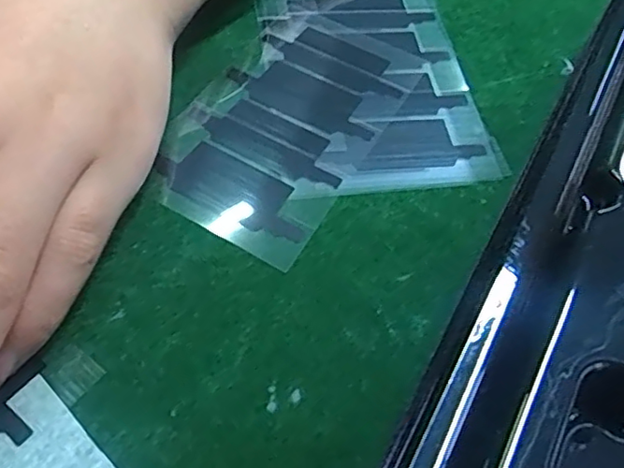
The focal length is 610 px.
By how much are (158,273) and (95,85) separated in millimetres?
49

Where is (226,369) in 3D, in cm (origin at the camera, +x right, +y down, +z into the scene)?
(-2.0, 3.2, 14.2)

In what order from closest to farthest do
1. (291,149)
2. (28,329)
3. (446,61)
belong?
(28,329) < (291,149) < (446,61)

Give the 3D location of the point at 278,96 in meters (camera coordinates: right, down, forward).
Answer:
(-0.011, -0.043, 0.191)

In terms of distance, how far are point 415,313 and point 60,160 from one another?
0.303 ft

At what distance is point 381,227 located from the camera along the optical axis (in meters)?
0.167

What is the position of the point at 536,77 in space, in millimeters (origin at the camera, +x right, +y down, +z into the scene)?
(75, -52, 204)

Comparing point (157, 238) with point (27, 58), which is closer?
point (27, 58)

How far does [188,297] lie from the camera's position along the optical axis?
15.1 centimetres

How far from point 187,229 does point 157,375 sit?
4.0 cm

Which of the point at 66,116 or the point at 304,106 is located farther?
the point at 304,106

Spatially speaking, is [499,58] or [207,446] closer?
[207,446]

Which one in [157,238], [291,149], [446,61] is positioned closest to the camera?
[157,238]

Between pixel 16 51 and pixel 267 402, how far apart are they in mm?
96

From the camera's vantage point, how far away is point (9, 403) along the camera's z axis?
13.3 centimetres

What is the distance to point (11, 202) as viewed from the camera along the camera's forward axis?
0.126 m

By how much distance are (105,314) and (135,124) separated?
0.048 m

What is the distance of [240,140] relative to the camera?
0.180m

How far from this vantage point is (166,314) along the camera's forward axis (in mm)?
148

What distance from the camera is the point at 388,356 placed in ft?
0.482

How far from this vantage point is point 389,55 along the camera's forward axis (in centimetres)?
20.6

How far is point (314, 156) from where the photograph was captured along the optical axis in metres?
0.178

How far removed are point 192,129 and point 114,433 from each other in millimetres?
89
